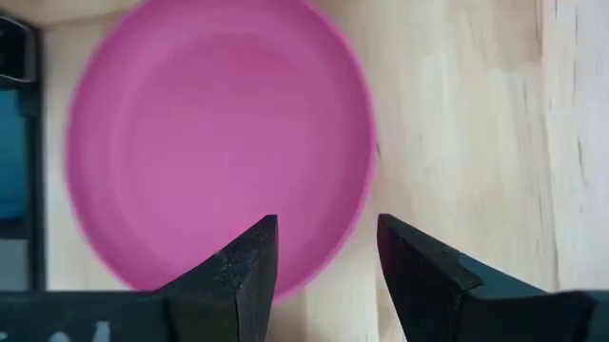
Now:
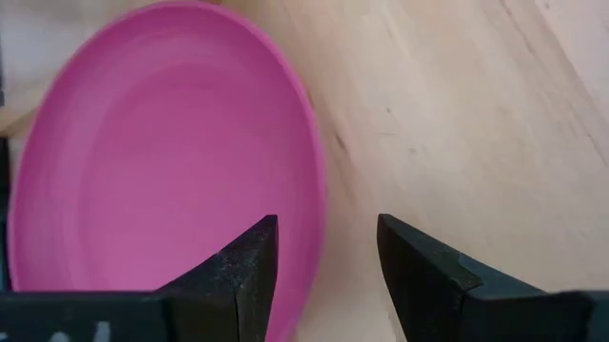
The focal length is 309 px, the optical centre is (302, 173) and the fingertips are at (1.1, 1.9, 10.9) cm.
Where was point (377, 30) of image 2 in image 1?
[432, 72]
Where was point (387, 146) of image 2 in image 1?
[411, 164]
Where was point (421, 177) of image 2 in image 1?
[427, 192]
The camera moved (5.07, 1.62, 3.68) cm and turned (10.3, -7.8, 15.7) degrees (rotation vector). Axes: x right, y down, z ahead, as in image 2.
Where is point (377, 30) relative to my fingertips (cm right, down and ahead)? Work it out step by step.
Same point in image 1: (432, 72)
Lens distortion: small
Without the rotation = (432, 72) rotated by (-10.3, 7.8, -15.7) degrees = (450, 89)
Disparity in x = 450 - 377 = 73 px
Pixels from centre = 450 - 302 = 148 px
Depth = (focal length × move right - pixels from centre × move ahead) / disparity = (309 × 5.07 - 148 × 3.68) / 73 = (1566.63 - 544.64) / 73 = 1021.99 / 73 = 14.0 cm
Right of the camera = (x - centre x) × depth / focal length = (377 - 302) × 14.0 / 309 = 3.4 cm
Down from the camera = (y - centre y) × depth / focal length = (30 - 173) × 14.0 / 309 = -6.5 cm
Offset = (right, down, depth) - fingertips = (3.4, -6.5, 14.0) - (1.1, 1.9, 10.9) = (2.3, -8.4, 3.1) cm
Between the fingers? no
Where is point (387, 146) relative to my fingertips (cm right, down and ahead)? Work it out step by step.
Same point in image 1: (411, 164)
Lens distortion: small
Without the rotation = (411, 164) rotated by (-10.3, 7.8, -15.7) degrees = (462, 183)
Disparity in x = 462 - 387 = 75 px
Pixels from centre = 462 - 302 = 160 px
Depth = (focal length × move right - pixels from centre × move ahead) / disparity = (309 × 5.07 - 160 × 3.68) / 75 = (1566.63 - 588.8) / 75 = 977.83 / 75 = 13.0 cm
Right of the camera = (x - centre x) × depth / focal length = (387 - 302) × 13.0 / 309 = 3.6 cm
Down from the camera = (y - centre y) × depth / focal length = (146 - 173) × 13.0 / 309 = -1.1 cm
Offset = (right, down, depth) - fingertips = (3.6, -1.1, 13.0) - (1.1, 1.9, 10.9) = (2.5, -3.0, 2.1) cm
Between the fingers? no
